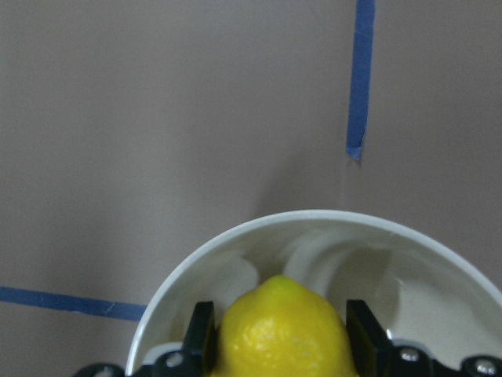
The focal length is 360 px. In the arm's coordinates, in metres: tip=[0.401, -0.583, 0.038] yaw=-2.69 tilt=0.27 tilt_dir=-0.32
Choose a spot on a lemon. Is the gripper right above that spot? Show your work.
Lemon: at (281, 330)
Going straight down, the gripper lands at: (279, 320)
Error right in the picture ≈ 0.004 m
Error up in the picture ≈ 0.005 m (as if seen from straight overhead; perspective puts the point's pixel below the landing spot)
Picture right, in the arm's axes = (cos(yaw), sin(yaw)) = (cos(-2.69), sin(-2.69)) = (-0.900, -0.436)
Picture up, in the arm's axes = (-sin(yaw), cos(yaw)) = (0.436, -0.900)
Move = error right * picture right + error up * picture up = 0.004 * (-0.900, -0.436) + 0.005 * (0.436, -0.900) = (-0.001, -0.006) m
Target = tip + move = (0.401, -0.583) + (-0.001, -0.006) = (0.400, -0.589) m
Length of the move = sqrt((-0.001)^2 + (-0.006)^2) = 0.006 m
Lined up (within 0.02 m)? 0.006 < 0.02, so yes
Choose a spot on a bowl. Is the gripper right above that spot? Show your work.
Bowl: at (429, 298)
Going straight down, the gripper lands at: (279, 320)
Error right in the picture ≈ 0.072 m
Error up in the picture ≈ 0.003 m
Picture right, in the arm's axes = (cos(yaw), sin(yaw)) = (cos(-2.69), sin(-2.69)) = (-0.900, -0.436)
Picture up, in the arm's axes = (-sin(yaw), cos(yaw)) = (0.436, -0.900)
Move = error right * picture right + error up * picture up = 0.072 * (-0.900, -0.436) + 0.003 * (0.436, -0.900) = (-0.063, -0.034) m
Target = tip + move = (0.401, -0.583) + (-0.063, -0.034) = (0.338, -0.617) m
Length of the move = sqrt((-0.063)^2 + (-0.034)^2) = 0.072 m
Lined up (within 0.02 m)? 0.072 >= 0.02, so no
